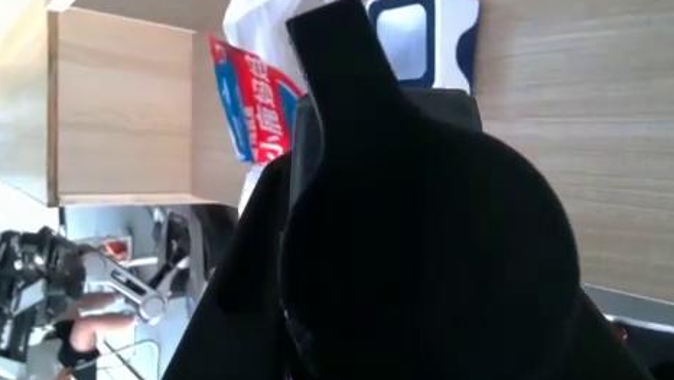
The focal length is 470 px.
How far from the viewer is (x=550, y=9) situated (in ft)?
1.26

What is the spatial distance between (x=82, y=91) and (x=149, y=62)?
0.426 ft

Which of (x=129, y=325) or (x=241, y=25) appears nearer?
(x=241, y=25)

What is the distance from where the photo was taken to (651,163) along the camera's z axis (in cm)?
32.8

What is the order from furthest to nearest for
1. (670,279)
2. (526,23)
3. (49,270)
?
(49,270)
(526,23)
(670,279)

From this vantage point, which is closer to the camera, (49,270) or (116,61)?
(116,61)

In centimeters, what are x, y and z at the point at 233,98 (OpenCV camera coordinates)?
(-11.7, -10.2, 52.9)

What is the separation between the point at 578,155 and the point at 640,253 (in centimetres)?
8.3

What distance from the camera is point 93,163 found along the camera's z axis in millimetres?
832

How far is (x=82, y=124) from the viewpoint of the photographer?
0.81 meters

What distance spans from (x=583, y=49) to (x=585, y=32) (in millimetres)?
13

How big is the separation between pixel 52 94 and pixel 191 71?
24.9 cm

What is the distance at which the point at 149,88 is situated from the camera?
0.88 m

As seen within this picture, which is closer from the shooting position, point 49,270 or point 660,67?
point 660,67

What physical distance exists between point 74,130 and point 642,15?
0.82m

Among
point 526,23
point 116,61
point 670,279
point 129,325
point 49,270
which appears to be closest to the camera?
point 670,279

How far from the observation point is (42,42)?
789 millimetres

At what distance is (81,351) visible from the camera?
2.67 m

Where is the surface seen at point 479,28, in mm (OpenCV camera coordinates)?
(131, -148, 435)

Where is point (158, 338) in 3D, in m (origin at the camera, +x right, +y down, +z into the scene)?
(-1.097, 0.911, 2.856)

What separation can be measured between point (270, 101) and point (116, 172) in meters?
0.44

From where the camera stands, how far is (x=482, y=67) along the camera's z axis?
0.43 m

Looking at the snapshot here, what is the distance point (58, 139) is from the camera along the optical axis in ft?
2.60
